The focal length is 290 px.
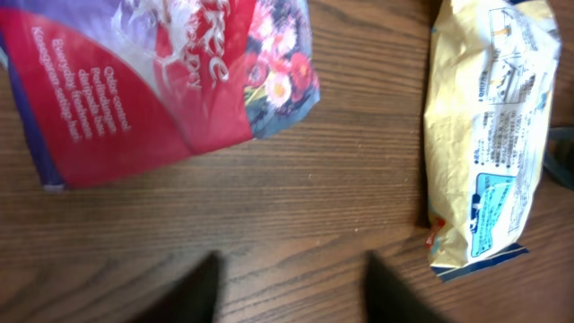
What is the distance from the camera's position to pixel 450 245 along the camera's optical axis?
0.218 meters

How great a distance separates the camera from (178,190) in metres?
0.175

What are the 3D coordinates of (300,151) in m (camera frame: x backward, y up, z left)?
(-0.198, 0.007, -0.009)

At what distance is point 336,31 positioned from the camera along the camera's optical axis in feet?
0.636

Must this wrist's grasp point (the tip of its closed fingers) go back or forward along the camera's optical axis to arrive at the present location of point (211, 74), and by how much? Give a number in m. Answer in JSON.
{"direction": "forward", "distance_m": 0.020}

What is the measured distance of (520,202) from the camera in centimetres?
22.6

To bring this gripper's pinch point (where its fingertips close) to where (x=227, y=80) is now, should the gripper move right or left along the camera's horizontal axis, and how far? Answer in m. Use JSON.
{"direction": "left", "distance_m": 0.024}

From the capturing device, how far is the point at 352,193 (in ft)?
0.709

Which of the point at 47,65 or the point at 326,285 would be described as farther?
the point at 326,285

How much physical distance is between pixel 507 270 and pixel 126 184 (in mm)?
351

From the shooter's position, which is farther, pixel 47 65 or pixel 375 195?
pixel 375 195

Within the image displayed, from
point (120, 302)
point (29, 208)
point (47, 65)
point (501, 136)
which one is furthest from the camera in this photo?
point (501, 136)

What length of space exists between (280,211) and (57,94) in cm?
13.6

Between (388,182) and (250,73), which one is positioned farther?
(388,182)

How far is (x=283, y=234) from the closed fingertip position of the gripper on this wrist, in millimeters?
109

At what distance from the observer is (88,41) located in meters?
0.102

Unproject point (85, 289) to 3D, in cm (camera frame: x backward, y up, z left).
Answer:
(-16.7, -7.3, 11.7)

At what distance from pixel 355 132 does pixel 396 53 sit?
66mm

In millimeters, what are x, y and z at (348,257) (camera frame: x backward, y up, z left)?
(-224, -74, -47)

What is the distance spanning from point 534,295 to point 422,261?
17.3cm

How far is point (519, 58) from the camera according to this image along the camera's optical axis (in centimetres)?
19.2

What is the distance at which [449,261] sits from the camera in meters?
0.220

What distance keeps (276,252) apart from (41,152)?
0.144 m

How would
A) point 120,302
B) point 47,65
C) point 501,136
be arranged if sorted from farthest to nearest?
point 501,136, point 120,302, point 47,65

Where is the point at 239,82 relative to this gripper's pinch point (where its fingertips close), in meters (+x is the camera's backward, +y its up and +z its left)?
(-0.025, 0.067, 0.019)

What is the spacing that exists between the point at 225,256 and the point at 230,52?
0.131m

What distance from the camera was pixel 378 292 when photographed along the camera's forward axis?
72mm
